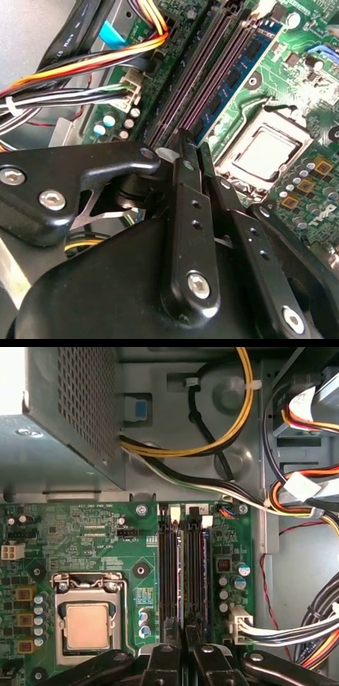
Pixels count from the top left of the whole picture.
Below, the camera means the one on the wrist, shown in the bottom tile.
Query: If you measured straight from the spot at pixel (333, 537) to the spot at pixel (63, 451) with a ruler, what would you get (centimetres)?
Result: Roughly 20.8 centimetres.
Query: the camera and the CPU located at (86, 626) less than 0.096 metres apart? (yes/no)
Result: no
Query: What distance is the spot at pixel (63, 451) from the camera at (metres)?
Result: Somewhere near 0.094 metres.
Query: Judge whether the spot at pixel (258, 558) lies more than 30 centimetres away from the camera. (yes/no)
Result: no
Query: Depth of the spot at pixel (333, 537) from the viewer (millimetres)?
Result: It's roughly 217 millimetres from the lens.
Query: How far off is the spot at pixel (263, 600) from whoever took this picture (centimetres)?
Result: 20.9 centimetres, roughly.
